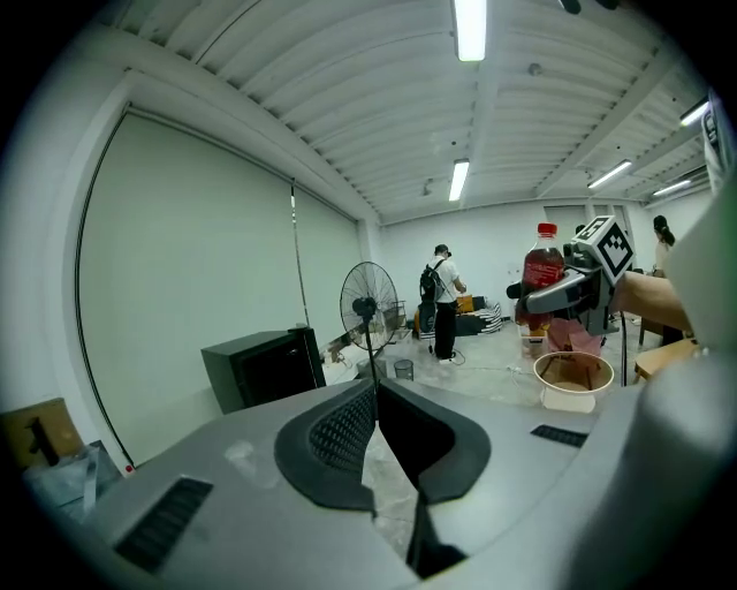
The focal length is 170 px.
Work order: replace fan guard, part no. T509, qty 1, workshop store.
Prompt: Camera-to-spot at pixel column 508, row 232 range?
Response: 2.96m.

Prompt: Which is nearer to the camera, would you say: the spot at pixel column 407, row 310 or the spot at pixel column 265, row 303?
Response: The spot at pixel column 265, row 303.

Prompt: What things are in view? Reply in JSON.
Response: ["gripper", "bottle with red cap", "paper cup", "standing fan", "black box-shaped appliance", "people", "backpack", "ceiling lights", "cardboard box", "black-and-white marker"]

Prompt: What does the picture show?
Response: A wide fisheye view of a white room shows a gripper in front, a bottle of dark drink held by another gripper above a paper cup, a standing fan, and people in the background.

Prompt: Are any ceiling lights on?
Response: Yes, several ceiling lights are on.

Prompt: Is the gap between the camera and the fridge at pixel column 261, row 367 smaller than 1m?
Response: Yes.

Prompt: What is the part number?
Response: The part number is T509.

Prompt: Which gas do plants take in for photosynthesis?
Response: Carbon dioxide

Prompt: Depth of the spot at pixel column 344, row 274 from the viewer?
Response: 2.55m.

